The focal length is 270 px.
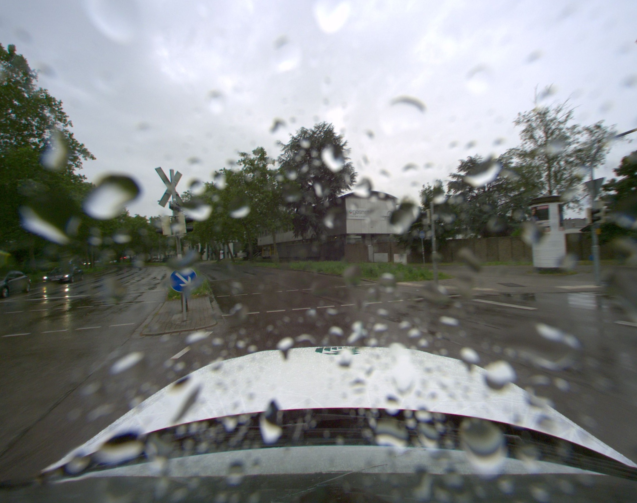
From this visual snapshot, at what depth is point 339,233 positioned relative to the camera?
1438 inches

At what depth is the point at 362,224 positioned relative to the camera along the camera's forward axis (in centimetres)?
3593

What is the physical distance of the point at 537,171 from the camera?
17741 mm

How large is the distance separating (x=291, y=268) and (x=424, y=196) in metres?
14.2

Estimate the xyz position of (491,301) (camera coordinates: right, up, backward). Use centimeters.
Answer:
(483, -137, -720)

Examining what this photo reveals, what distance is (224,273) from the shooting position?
270 inches

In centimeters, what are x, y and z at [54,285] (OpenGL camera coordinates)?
(-2195, -281, -2367)

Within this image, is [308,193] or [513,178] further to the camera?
[308,193]

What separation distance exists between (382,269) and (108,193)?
69.0 metres

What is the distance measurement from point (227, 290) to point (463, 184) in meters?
51.0

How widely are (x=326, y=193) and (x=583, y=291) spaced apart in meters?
26.2

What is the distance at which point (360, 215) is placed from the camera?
117 feet

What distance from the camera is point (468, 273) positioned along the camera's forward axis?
14835 millimetres

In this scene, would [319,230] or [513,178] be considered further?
[319,230]

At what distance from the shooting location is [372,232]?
3658 centimetres

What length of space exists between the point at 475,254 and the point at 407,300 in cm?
2149

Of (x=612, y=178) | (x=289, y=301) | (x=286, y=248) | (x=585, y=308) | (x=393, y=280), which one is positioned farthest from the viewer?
(x=286, y=248)

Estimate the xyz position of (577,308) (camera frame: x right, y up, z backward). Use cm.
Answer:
(600, -130, -587)

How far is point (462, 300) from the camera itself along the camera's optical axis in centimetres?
740

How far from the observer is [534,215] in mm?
14388

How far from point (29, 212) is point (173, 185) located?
83.3 ft

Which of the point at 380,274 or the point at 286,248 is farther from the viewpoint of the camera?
the point at 286,248

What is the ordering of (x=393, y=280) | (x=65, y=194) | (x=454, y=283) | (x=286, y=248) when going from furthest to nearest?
(x=286, y=248) > (x=65, y=194) > (x=393, y=280) > (x=454, y=283)
